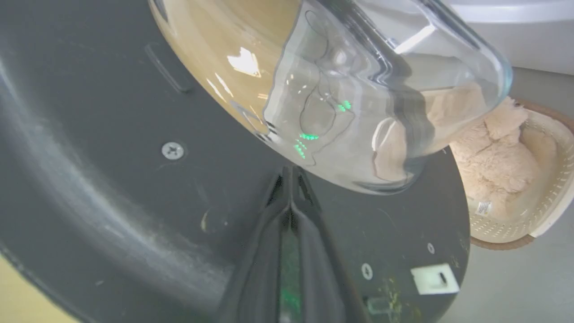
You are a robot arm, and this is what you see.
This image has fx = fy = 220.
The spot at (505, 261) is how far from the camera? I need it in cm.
42
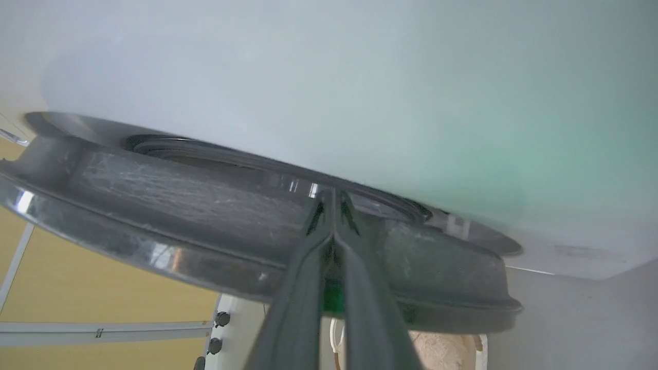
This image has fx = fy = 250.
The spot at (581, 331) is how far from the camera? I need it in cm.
42
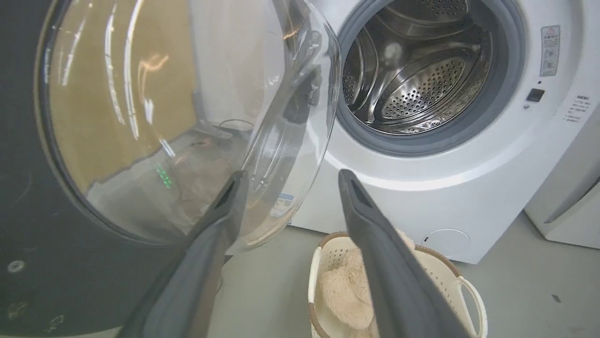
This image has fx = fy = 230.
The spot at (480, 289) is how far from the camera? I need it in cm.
57
